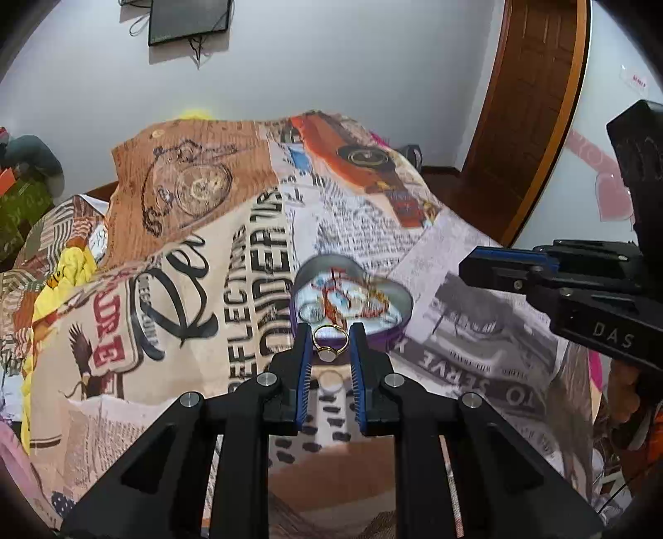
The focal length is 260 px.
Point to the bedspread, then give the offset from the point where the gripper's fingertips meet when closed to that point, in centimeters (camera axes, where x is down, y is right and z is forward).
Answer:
(206,257), offset (-4.6, -14.9, 14.7)

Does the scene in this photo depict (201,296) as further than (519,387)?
Yes

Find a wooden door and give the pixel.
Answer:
(530, 103)

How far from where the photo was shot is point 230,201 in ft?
1.45

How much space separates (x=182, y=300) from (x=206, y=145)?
1.408ft

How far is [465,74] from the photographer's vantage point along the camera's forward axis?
133.1 centimetres

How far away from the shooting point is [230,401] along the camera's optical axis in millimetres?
68

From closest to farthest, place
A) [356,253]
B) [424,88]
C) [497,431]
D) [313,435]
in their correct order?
[497,431], [313,435], [356,253], [424,88]

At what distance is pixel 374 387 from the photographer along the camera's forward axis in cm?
7.6

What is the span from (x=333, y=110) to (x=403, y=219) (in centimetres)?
130.9

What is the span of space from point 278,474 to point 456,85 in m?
2.20

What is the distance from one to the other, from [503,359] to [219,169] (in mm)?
574

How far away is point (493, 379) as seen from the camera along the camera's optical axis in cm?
16.1

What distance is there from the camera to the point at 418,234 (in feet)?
1.06

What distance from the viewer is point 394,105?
141.3 cm

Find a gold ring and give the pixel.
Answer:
(329, 340)

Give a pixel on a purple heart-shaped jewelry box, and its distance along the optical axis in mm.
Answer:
[397,331], 181 mm

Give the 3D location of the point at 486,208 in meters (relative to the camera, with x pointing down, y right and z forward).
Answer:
(-0.464, 1.213, 1.710)

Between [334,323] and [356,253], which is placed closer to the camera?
[334,323]

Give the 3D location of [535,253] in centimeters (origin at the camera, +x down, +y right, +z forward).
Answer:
(-0.8, 11.9, 11.4)

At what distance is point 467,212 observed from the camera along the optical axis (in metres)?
1.63
